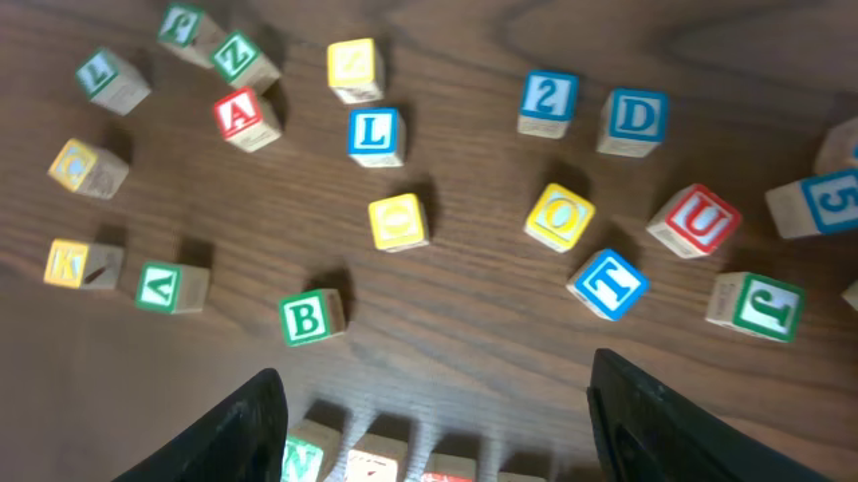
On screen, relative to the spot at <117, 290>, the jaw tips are lower.
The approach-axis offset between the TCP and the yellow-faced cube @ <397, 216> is 7 inches.
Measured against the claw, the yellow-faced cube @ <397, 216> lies left.
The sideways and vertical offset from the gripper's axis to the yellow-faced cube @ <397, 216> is 1 inch left and 1 inch down.
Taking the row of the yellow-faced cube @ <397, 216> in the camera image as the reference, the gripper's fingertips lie below it.
